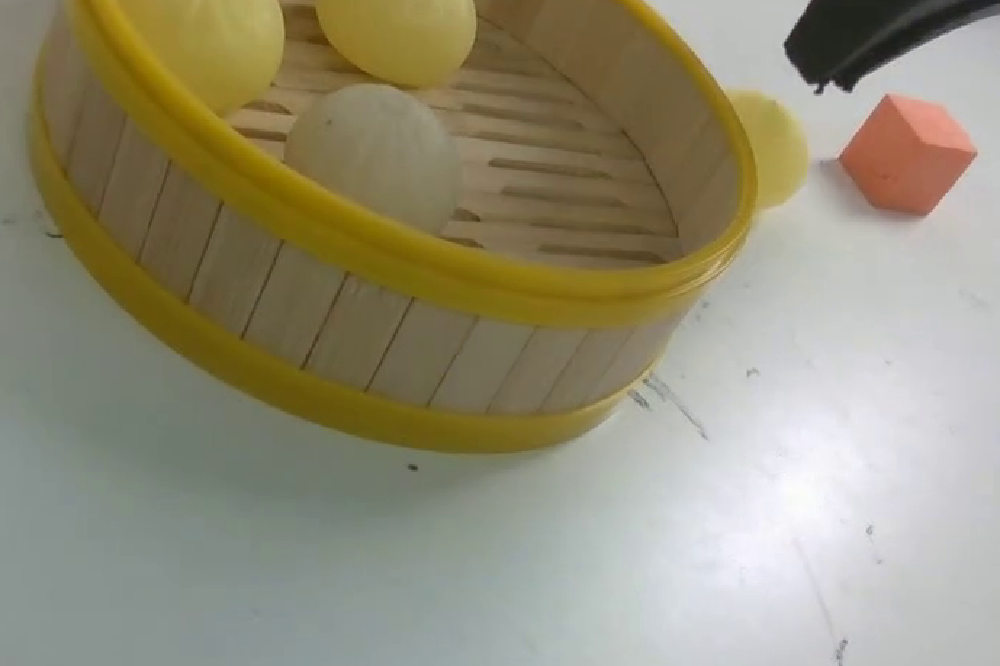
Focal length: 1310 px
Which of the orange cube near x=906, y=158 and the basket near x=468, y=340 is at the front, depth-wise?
basket
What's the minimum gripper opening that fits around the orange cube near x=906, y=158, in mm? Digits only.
46
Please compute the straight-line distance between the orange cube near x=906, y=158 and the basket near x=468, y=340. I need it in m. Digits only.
0.32
